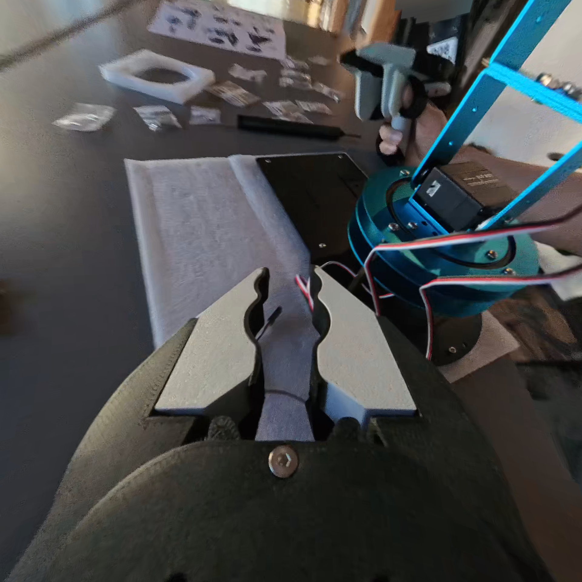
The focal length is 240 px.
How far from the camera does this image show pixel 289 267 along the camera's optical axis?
21.6 cm

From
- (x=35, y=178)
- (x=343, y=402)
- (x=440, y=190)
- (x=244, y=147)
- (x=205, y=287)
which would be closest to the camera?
(x=343, y=402)

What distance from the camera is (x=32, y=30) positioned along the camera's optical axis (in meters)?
0.404

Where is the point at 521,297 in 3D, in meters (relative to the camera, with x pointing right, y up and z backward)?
(1.639, -0.046, -1.739)

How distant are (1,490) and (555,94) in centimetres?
29.9

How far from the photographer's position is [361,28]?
177.89 inches

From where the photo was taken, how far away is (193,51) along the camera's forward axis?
1.579ft

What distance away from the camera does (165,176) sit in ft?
0.844

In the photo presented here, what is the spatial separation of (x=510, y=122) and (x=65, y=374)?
3.519 meters

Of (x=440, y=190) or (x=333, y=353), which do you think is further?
(x=440, y=190)

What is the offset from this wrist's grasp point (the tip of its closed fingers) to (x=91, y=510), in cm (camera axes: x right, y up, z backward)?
(-3.7, -5.6, 10.6)

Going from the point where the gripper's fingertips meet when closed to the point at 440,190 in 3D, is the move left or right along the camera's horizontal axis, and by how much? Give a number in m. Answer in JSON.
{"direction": "right", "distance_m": 0.090}

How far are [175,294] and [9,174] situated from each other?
0.680ft

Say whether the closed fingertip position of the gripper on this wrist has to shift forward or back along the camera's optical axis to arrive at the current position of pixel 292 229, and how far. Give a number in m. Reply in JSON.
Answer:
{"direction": "forward", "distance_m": 0.090}

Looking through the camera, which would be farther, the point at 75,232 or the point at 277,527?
the point at 75,232

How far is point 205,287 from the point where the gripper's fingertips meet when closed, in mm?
78

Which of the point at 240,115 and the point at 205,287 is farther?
the point at 240,115

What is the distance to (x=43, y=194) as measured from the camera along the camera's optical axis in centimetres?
21.8

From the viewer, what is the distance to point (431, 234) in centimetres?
15.1

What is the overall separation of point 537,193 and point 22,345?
296 mm

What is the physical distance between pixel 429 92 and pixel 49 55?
55.2cm

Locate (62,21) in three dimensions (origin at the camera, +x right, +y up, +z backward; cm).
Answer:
(-41.7, 49.0, -44.5)

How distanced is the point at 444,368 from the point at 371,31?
10.071 ft

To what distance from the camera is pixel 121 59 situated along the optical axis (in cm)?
40.2

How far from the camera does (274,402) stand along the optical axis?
0.507 feet

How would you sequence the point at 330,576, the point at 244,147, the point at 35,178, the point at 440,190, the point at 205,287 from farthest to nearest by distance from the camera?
the point at 244,147, the point at 35,178, the point at 205,287, the point at 440,190, the point at 330,576

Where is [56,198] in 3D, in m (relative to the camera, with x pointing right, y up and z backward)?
(-0.210, 0.083, -0.219)
